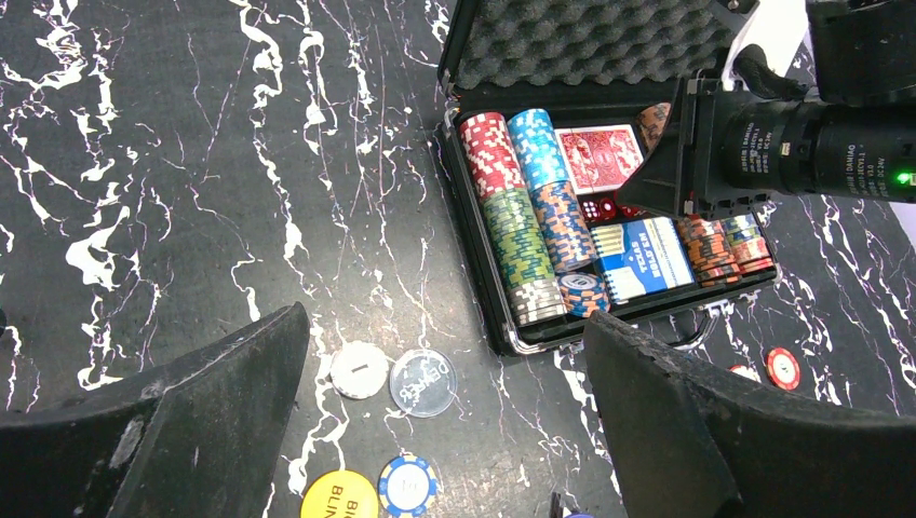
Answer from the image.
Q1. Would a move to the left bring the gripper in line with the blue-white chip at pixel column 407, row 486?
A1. yes

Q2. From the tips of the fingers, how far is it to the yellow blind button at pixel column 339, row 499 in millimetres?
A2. 214 mm

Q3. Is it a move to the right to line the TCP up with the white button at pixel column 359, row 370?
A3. no

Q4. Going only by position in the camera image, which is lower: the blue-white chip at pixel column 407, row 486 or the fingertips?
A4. the blue-white chip at pixel column 407, row 486

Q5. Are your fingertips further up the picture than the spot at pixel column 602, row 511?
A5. yes

